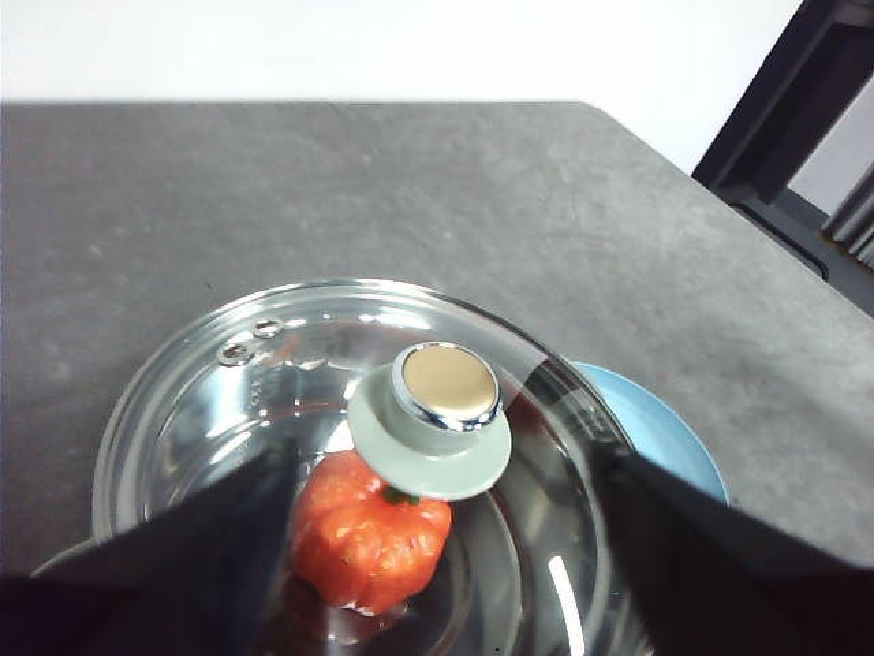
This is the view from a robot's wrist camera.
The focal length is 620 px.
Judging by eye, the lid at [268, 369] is 12.9 in from the camera.
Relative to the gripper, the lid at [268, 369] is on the left.
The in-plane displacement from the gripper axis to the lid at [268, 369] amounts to 3.7 in left and 2.5 in down.
